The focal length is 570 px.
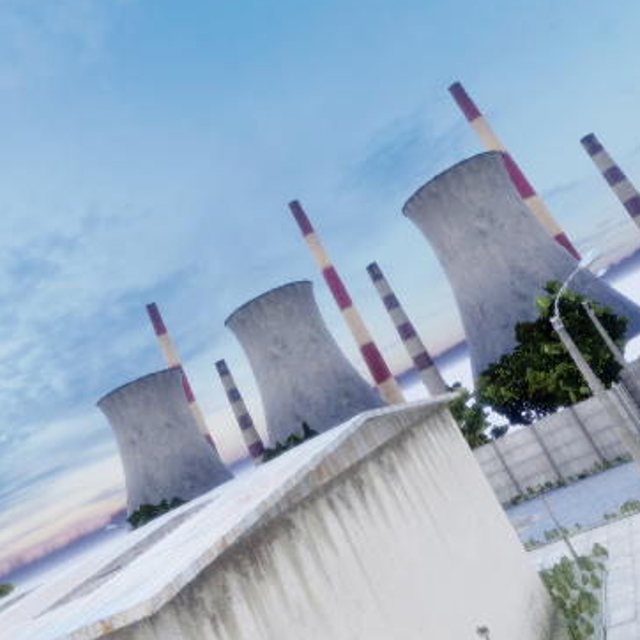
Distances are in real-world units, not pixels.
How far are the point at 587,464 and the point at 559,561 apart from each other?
40.3 feet

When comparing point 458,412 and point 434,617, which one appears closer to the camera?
point 434,617

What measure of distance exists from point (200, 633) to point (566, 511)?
2725 cm

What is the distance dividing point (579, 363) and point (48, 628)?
16.3m

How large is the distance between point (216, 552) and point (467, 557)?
36.3ft

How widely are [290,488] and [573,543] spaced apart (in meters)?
20.5

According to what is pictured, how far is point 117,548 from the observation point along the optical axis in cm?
1696

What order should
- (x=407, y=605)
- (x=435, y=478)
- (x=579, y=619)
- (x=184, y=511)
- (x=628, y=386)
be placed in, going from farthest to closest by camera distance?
(x=628, y=386) > (x=579, y=619) > (x=435, y=478) > (x=184, y=511) > (x=407, y=605)

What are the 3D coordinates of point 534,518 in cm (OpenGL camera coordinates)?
(1176, -1063, -3312)

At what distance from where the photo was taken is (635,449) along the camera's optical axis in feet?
60.8

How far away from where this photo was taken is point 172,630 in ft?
29.1

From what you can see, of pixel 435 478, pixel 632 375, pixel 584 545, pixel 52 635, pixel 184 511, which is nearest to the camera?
pixel 52 635

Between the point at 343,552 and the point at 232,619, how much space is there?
3822mm

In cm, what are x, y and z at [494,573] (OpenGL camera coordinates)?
(541, -774, -1903)

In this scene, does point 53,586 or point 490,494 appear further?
point 490,494

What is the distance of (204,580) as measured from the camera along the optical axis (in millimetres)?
9723

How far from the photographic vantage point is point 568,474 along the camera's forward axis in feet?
122

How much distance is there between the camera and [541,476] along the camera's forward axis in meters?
37.8

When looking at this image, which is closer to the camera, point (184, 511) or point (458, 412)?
point (184, 511)

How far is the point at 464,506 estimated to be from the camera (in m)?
19.7

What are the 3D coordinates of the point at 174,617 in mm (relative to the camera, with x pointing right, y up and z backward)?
(-2171, -4308, -8980)

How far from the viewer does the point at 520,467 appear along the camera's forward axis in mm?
38341

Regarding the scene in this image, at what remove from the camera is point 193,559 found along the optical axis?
9.06m
